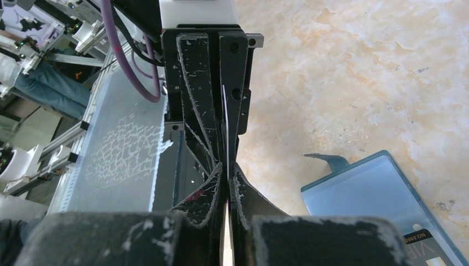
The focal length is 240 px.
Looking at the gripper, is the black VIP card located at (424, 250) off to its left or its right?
right
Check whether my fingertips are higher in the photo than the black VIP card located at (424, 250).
yes
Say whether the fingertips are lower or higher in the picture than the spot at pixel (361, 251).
higher
